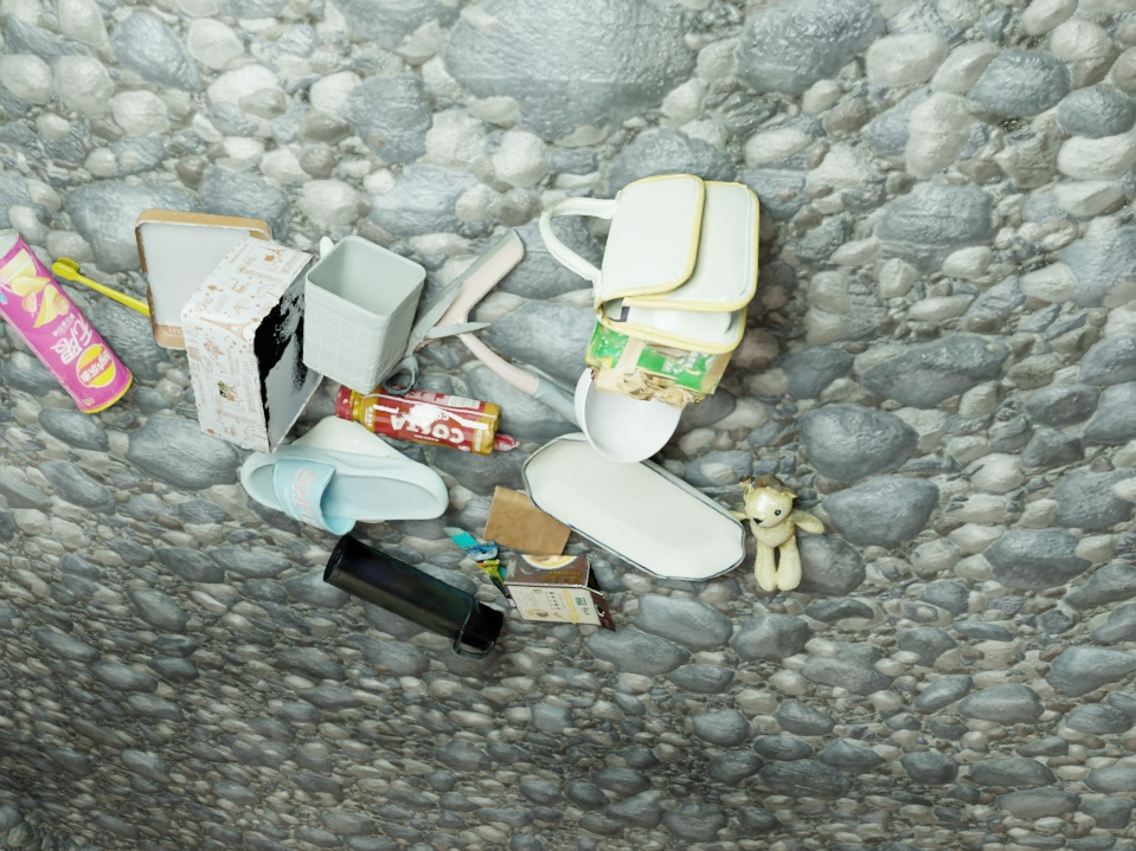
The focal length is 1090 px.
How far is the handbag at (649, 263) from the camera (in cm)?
87.4
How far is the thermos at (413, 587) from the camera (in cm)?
143.1
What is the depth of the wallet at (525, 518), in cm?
131.1
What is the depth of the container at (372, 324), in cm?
104.4
